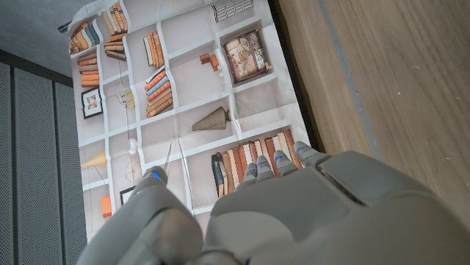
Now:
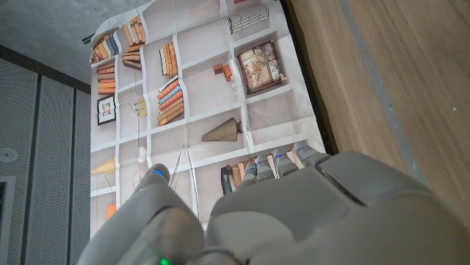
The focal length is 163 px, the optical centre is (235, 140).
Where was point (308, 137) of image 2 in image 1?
[291, 122]
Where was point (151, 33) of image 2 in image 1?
[134, 21]
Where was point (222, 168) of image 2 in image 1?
[213, 156]
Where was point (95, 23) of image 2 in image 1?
[69, 9]
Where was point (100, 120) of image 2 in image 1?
[87, 113]
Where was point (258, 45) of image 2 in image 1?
[243, 34]
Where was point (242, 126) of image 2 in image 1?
[230, 114]
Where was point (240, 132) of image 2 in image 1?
[229, 120]
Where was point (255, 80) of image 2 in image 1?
[241, 69]
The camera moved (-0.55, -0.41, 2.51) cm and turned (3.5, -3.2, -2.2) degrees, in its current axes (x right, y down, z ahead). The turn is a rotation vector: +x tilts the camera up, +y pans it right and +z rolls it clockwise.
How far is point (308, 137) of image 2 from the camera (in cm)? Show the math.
Match in image 1: (291, 122)
Lens distortion: small
Corrected for the turn = (291, 122) rotated by (-3.5, 3.2, 2.2) degrees = (302, 134)
Shift in x = 302 − 308 = -6 px, too small to triangulate
Depth by eye ≈ 43.2 cm
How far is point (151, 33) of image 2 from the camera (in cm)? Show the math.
Match in image 1: (134, 21)
Lens distortion: small, but non-square pixels can throw off triangulation
Depth by eye ≈ 68.5 cm
